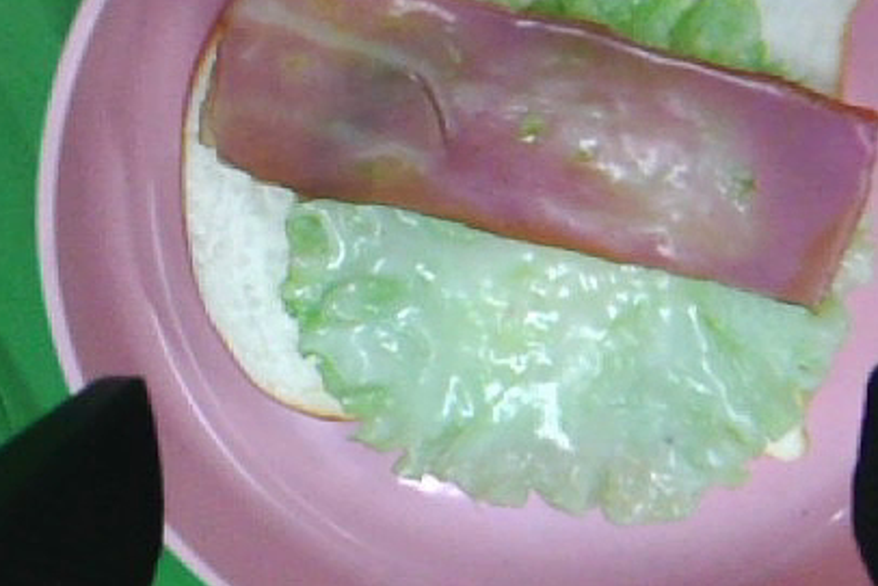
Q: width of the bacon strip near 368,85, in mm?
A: 42 mm
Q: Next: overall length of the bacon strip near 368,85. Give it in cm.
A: 13 cm
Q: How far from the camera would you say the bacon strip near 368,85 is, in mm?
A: 199 mm
